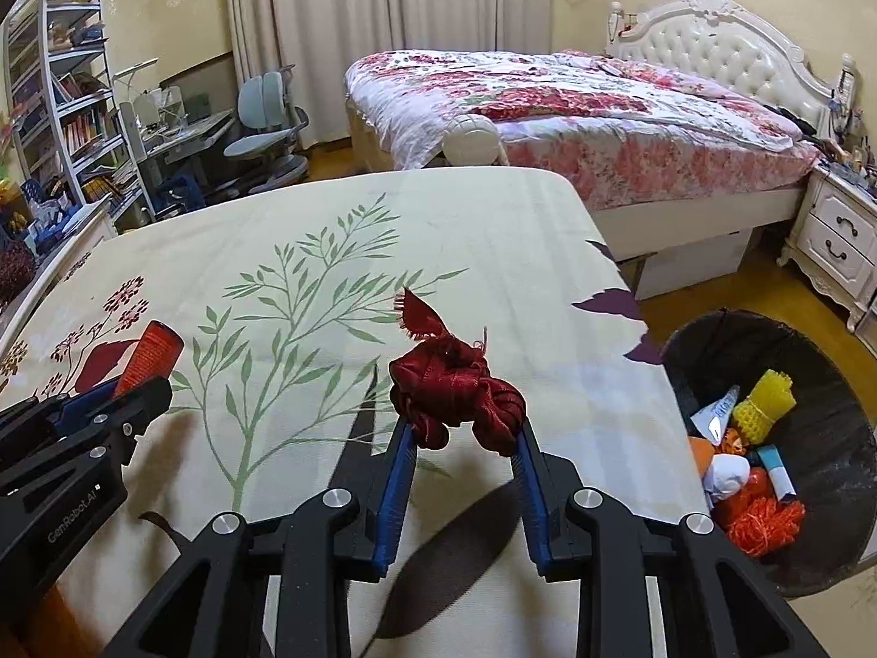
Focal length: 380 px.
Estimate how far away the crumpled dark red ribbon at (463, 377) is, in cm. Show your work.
Real span: about 4.0 cm
Edge pixels: (390, 364), (514, 387)
Span in pixels = sqrt((514 - 390)^2 + (387 - 364)^2) = 126 px
Distance = focal length * real span / span in pixels = 380 * 4.0 / 126 = 12.1 cm
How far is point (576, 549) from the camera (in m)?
0.064
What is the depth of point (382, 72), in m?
1.333
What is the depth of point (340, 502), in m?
0.073
